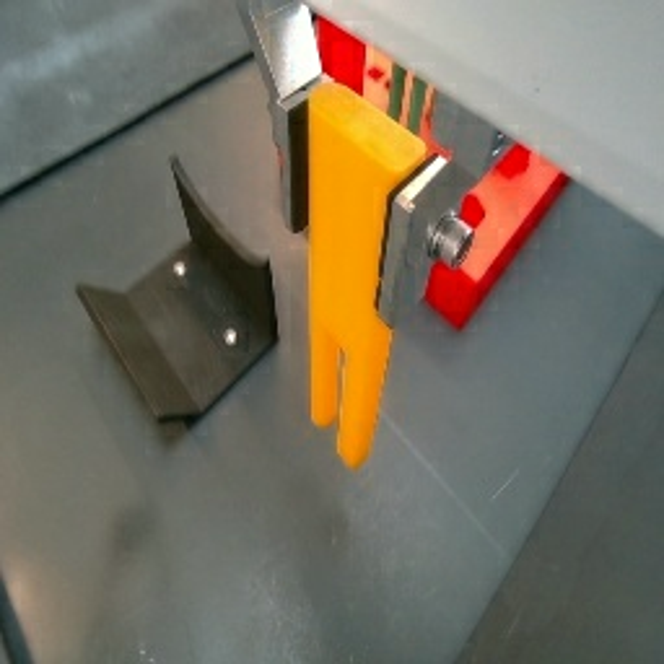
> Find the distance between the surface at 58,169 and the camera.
~43cm.
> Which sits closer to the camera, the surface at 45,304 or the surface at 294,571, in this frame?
The surface at 294,571.
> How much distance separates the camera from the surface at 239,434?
~30cm.
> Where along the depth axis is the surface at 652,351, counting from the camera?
~31cm.
